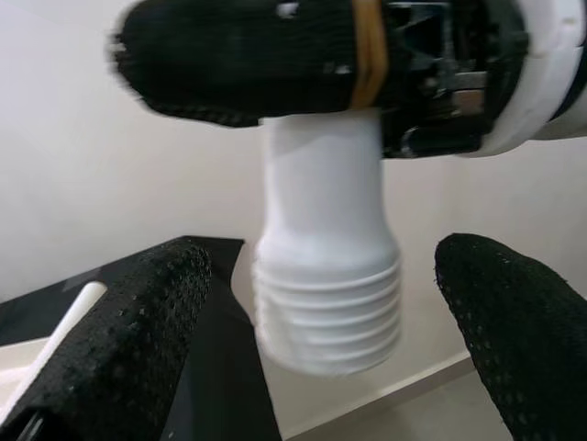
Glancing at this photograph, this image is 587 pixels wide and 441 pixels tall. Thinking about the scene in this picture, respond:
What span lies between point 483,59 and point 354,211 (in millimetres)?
50

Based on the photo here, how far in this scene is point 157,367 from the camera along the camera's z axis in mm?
70

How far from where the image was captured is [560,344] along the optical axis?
6.2 cm

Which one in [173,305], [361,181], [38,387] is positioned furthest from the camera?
[361,181]

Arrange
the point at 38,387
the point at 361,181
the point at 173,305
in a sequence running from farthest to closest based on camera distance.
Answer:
the point at 361,181
the point at 173,305
the point at 38,387

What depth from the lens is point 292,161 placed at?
0.103 m

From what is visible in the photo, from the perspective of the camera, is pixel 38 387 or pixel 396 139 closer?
pixel 38 387

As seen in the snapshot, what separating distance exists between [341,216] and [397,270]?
0.079ft

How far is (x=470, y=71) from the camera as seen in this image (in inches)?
3.56

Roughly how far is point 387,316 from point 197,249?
0.056 meters

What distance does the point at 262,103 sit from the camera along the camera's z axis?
80mm

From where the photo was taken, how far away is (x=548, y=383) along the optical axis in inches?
2.43

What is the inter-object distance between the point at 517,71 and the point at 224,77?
3.02 inches

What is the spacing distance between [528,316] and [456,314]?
2.4 centimetres

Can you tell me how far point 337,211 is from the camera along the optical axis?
0.345 feet

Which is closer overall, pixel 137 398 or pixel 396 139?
pixel 137 398

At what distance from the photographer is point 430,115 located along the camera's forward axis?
0.323 feet

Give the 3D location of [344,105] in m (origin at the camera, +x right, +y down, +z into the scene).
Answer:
(0.011, -0.026, 0.084)

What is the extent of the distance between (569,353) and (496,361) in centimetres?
1.5

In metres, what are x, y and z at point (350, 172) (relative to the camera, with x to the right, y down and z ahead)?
(0.015, -0.013, 0.102)

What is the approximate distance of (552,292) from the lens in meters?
0.070

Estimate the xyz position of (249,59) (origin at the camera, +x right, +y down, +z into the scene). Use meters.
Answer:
(-0.009, -0.031, 0.072)

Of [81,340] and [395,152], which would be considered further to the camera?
[395,152]
